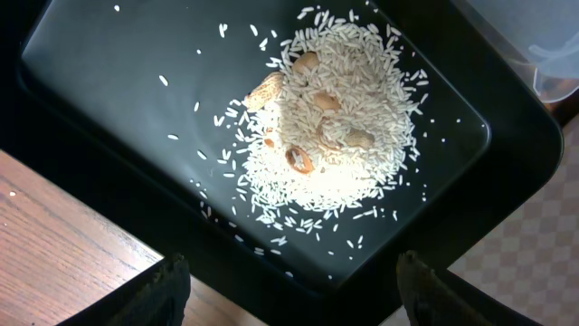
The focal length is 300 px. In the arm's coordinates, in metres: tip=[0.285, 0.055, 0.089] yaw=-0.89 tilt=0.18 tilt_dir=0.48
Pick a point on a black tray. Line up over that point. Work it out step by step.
Black tray: at (136, 194)
Spot straight below the gripper: (285, 176)
Offset right in the picture ≈ -0.089 m
Offset up in the picture ≈ -0.009 m
Picture right, in the arm's axes = (cos(yaw), sin(yaw)) = (cos(-0.89), sin(-0.89)) = (0.629, -0.777)
Picture up, in the arm's axes = (-sin(yaw), cos(yaw)) = (0.777, 0.629)
Move = offset right × picture right + offset up × picture up = -0.089 × (0.629, -0.777) + (-0.009) × (0.777, 0.629) = (-0.063, 0.063) m
Goal = tip + move = (0.285, 0.055) + (-0.063, 0.063) = (0.222, 0.118) m
Distance to move = √((-0.063)² + 0.063²) = 0.089 m
Lined up already (within 0.02 m)? 0.089 ≥ 0.02, so no
